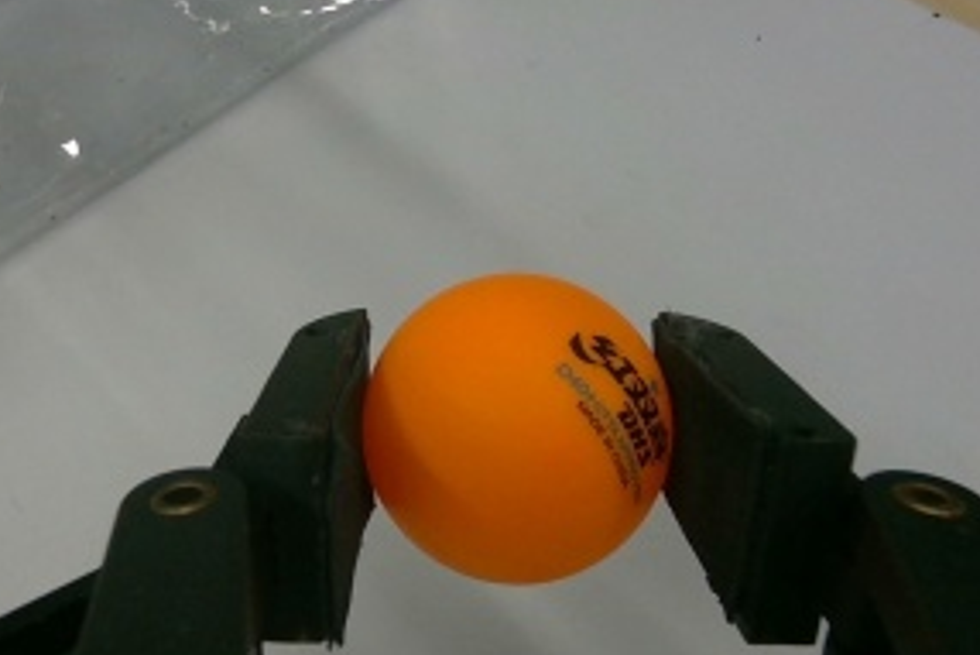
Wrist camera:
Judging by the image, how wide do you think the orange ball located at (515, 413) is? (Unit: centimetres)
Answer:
The orange ball located at (515, 413): about 3.3 cm.
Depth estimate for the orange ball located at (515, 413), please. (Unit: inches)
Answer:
It's roughly 2.8 in from the lens.
